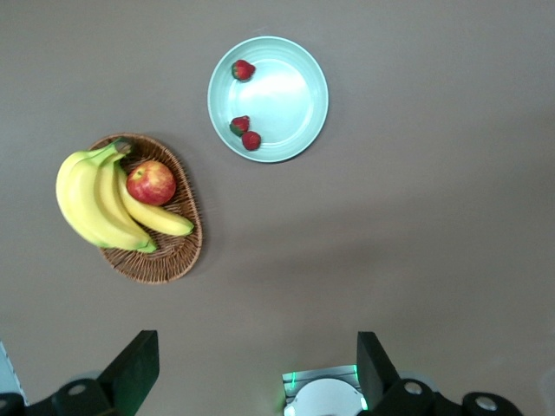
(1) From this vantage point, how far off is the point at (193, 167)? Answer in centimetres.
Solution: 60.5 cm
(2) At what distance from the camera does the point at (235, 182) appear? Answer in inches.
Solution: 23.9 in
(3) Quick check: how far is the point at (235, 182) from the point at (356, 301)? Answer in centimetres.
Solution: 32.3 cm
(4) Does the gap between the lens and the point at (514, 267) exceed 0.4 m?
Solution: yes
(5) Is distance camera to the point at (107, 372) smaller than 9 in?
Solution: yes
